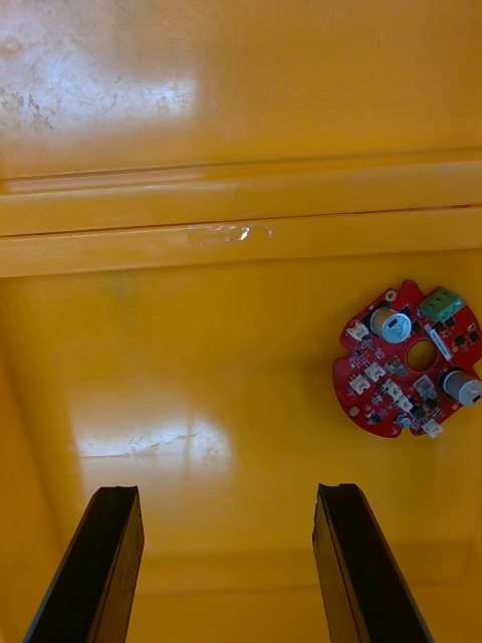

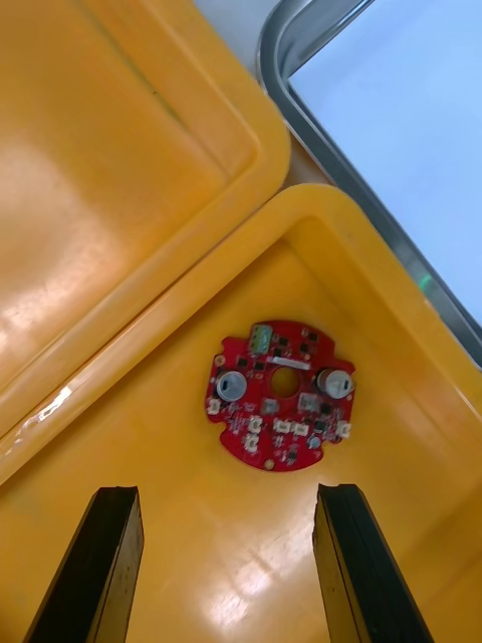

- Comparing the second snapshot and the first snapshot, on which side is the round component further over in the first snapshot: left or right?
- right
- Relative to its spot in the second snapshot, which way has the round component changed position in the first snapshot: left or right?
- right
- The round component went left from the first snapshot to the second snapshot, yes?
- yes
